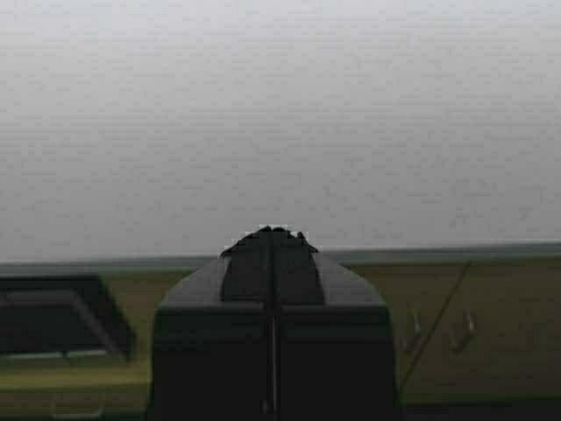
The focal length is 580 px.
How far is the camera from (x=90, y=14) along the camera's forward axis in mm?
760

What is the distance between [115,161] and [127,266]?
127 millimetres

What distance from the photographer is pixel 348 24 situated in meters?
0.740

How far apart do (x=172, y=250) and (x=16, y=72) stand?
330 millimetres

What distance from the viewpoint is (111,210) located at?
59.1 cm

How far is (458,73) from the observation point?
2.259ft

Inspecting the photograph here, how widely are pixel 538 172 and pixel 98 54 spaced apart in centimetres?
52.8

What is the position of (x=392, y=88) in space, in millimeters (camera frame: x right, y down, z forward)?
(128, -161, 677)

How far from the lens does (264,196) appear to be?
1.958ft

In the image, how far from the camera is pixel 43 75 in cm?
69.8

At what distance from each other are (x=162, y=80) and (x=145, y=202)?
17.6 centimetres

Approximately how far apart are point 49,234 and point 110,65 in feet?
0.795

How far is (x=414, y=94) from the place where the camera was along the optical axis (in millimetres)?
671

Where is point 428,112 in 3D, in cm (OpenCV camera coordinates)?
(16.4, -12.8, 65.5)

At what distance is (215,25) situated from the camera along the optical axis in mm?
742

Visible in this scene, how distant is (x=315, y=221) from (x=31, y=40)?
17.47 inches

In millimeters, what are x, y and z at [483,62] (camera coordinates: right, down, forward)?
(241, -196, 698)

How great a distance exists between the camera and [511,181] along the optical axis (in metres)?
0.601
